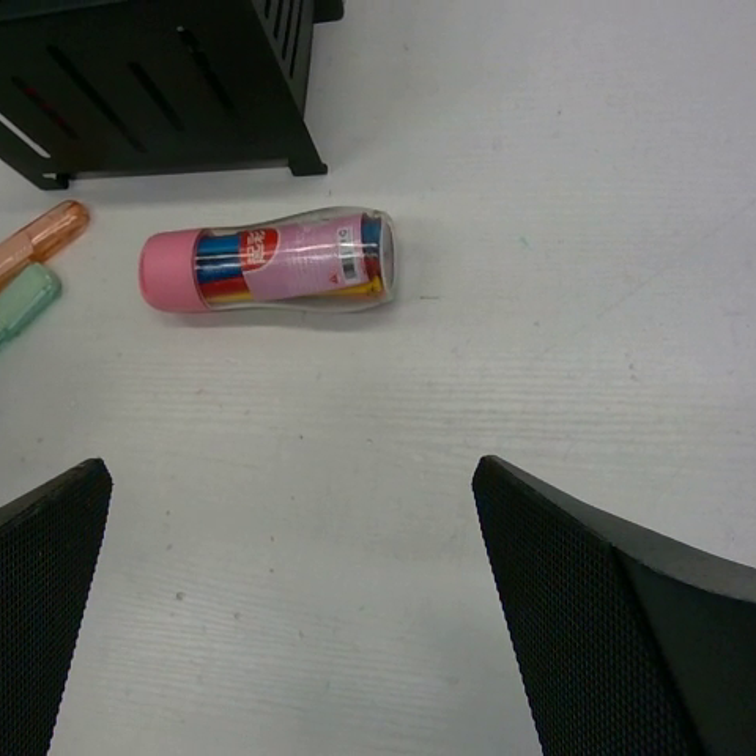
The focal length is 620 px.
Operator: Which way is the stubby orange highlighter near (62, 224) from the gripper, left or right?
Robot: Pretty sure it's left.
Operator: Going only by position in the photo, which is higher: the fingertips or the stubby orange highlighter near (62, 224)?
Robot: The stubby orange highlighter near (62, 224) is higher in the photo.
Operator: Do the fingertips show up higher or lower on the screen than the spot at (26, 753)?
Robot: In the 2D image, the fingertips appear higher than the spot at (26, 753).
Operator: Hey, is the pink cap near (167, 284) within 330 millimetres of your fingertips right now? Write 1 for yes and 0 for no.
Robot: 1
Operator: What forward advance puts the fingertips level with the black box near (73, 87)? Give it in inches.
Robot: About 8.1 inches.
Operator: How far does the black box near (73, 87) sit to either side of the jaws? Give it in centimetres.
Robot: For the black box near (73, 87): 10.2 centimetres to the left.
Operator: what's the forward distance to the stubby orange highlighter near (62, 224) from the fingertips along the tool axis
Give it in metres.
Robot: Roughly 0.228 metres ahead of the tips.
